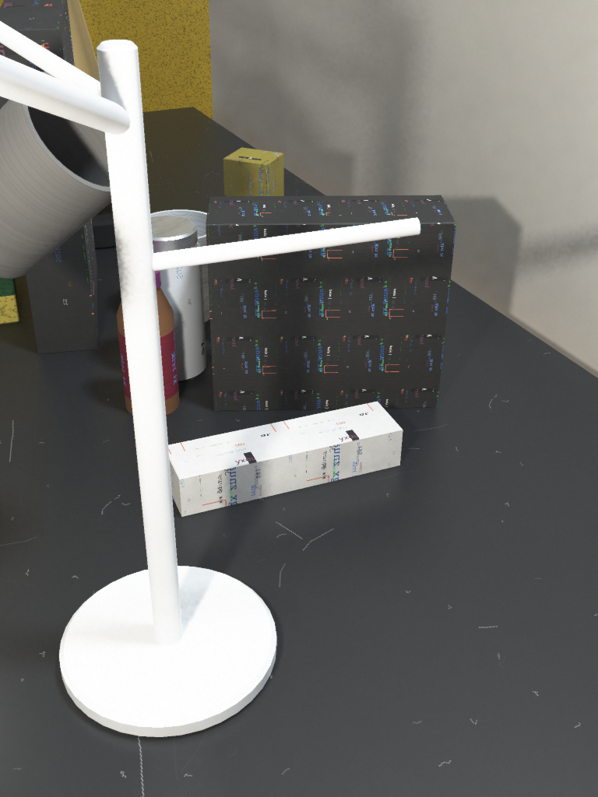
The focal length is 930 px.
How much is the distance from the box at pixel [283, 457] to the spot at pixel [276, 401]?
12.1 cm

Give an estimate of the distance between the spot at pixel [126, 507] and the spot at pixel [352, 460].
17.5 cm

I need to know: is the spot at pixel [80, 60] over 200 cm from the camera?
No

